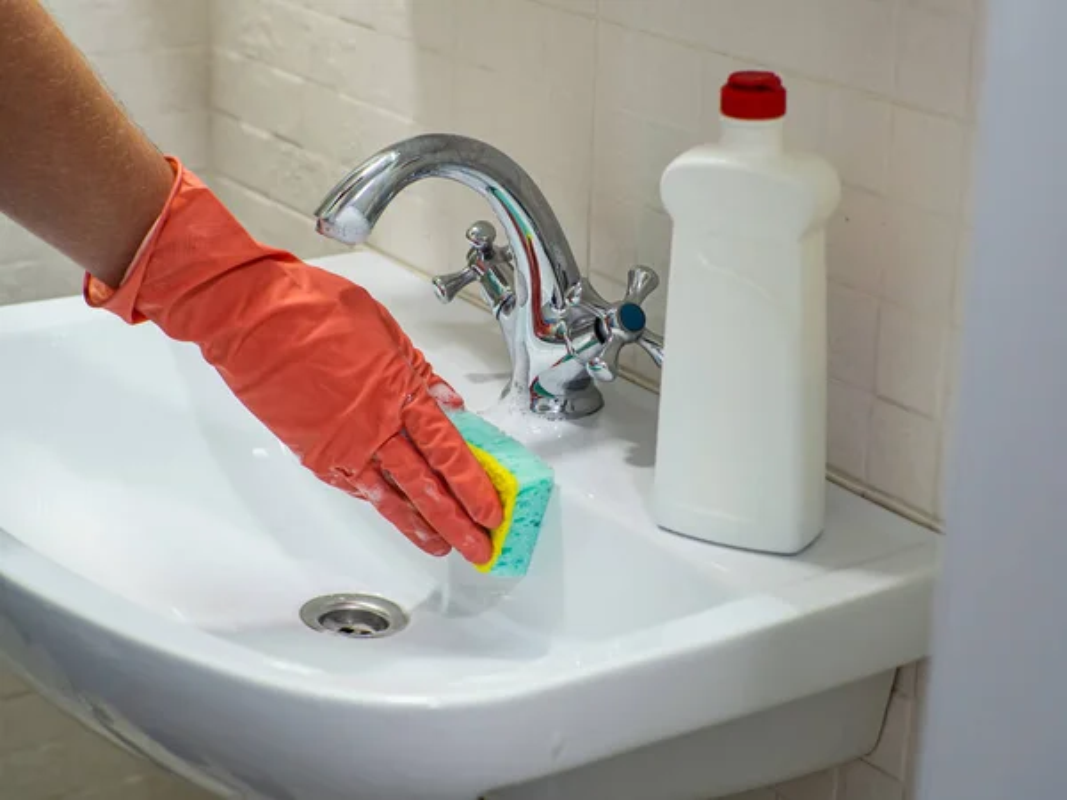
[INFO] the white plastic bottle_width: 0.3 feet
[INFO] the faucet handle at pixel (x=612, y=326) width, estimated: 0.2 feet
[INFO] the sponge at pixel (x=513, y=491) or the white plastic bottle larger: the white plastic bottle
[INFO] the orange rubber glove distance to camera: 4.3 feet
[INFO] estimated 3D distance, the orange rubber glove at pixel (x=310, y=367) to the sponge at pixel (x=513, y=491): 0.4 feet
